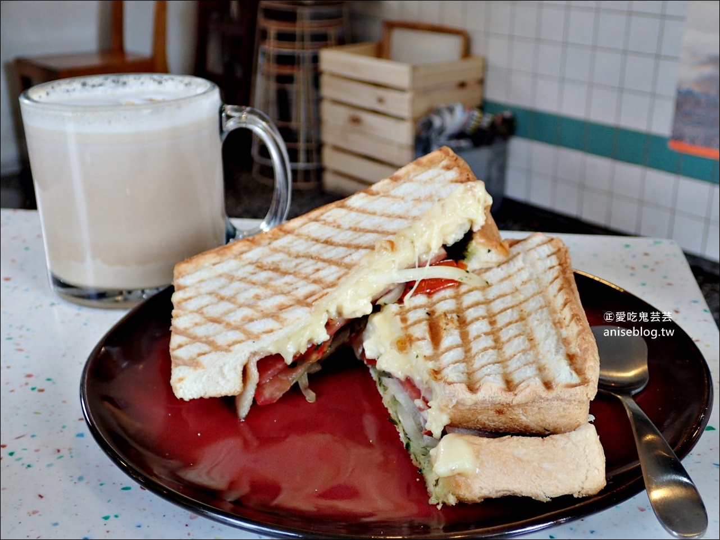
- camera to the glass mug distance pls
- Approximately 44.7 centimeters
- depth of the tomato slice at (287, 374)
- Approximately 40.8 centimeters
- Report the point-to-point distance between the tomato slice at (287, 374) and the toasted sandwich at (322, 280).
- Approximately 4.0 centimeters
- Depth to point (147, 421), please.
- Approximately 38.6 centimeters
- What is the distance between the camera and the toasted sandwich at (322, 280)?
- Approximately 42.4 centimeters
